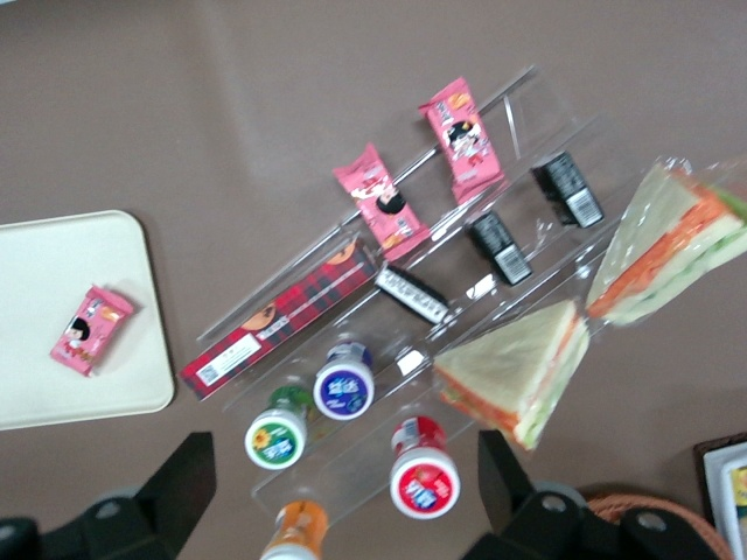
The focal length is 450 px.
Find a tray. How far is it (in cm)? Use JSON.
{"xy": [128, 362], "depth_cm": 58.6}
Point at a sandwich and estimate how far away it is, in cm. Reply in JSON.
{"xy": [677, 239], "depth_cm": 33.2}
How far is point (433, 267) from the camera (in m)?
0.564
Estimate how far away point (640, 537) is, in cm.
8.5
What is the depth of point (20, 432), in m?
0.603
